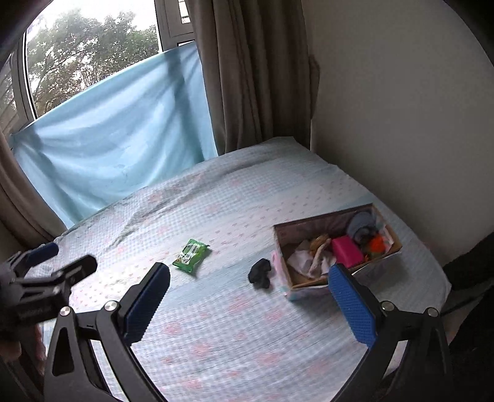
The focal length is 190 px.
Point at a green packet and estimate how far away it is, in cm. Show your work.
Pixel: (193, 253)
Endpoints: (182, 249), (199, 261)
Size in the image = √((199 - 182)² + (261 - 249)²) = 21 px
Real size ≈ 6.1 cm
Depth = focal length · real size / size in the image = 190 · 6.1 / 21 = 55.2 cm
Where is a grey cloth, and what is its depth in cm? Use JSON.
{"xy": [253, 48], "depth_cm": 62.6}
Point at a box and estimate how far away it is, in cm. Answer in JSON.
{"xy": [297, 286], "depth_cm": 34.3}
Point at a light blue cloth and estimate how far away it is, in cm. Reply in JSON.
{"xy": [136, 129], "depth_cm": 80.4}
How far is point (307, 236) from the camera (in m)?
0.497
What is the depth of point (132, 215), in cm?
66.1
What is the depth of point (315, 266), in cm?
42.7
